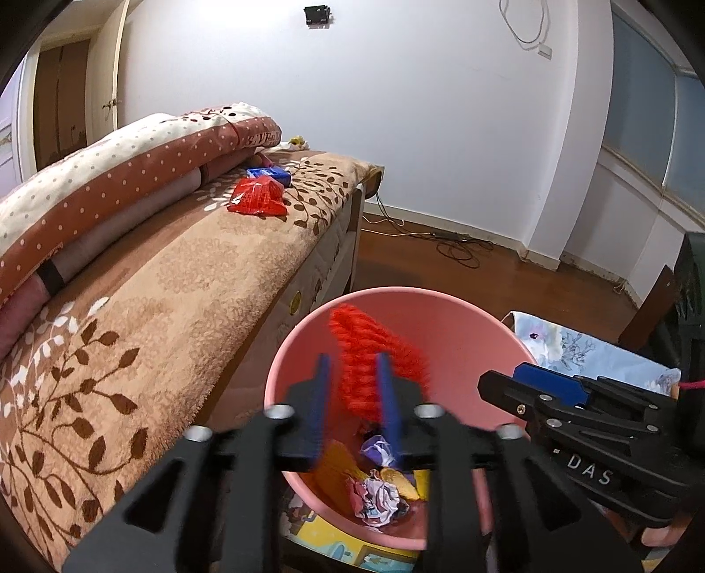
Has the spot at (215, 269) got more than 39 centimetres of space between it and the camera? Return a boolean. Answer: false
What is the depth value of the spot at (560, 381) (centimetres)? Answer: 12.9 centimetres
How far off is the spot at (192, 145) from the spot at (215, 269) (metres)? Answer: 0.262 metres
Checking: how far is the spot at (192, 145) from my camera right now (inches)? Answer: 14.0 inches
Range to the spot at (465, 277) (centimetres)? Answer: 126.6 centimetres
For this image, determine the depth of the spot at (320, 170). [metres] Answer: 0.621 metres
